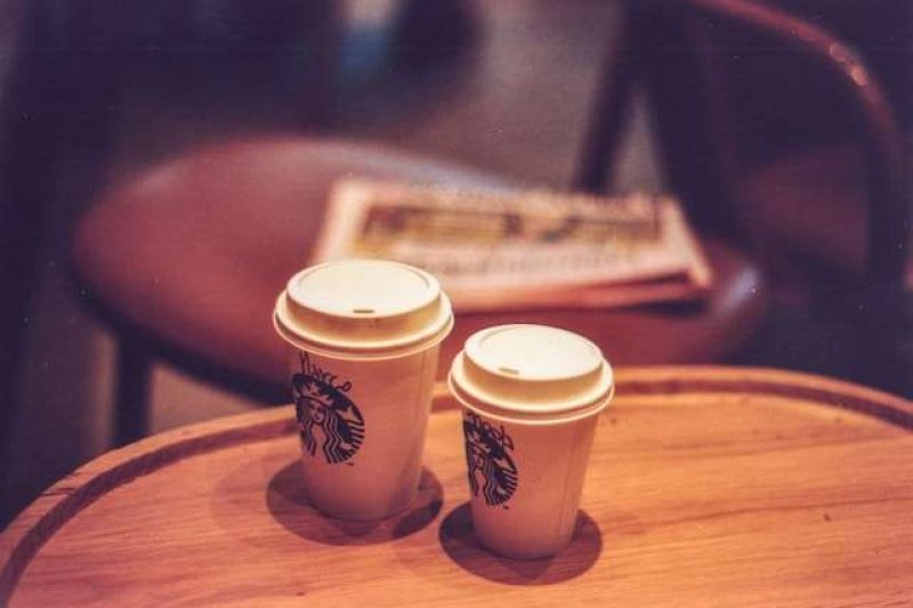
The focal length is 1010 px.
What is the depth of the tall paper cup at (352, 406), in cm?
61.7
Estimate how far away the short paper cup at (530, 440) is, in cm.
59.3
